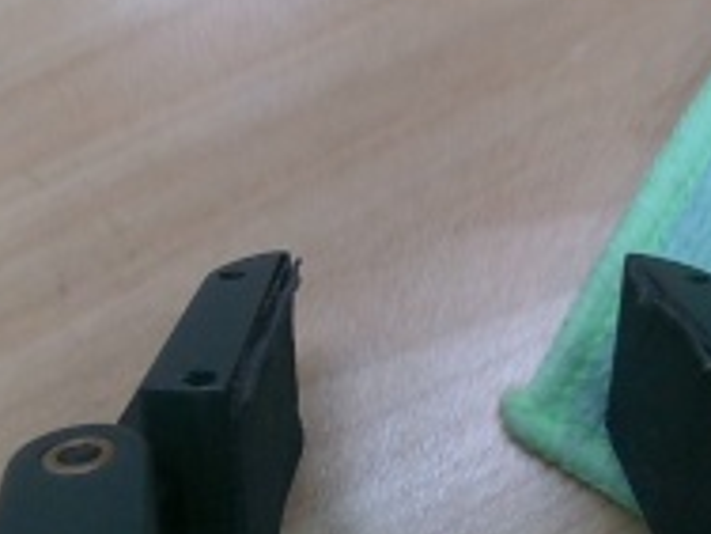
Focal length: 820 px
- How much distance separates the camera from point <73, 532>? Measure in cm. Tell me briefly.
- The range from the camera to point <73, 532> is 6.3cm.
- What depth would a depth sensor at the camera report for point <463, 524>? Measure in cm. Tell me briefly.
- Point <463, 524> sits 10.4cm from the camera.
- Using depth, how far is point <497, 130> from point <414, 145>? Measure in cm. Tell me briefly.
- Between point <497, 130> and point <414, 145>, the distance is 1.4cm.
- What is the depth value of point <497, 130>? Measure in cm. Tell me briefly.
- The camera sees point <497, 130> at a depth of 13.4cm.
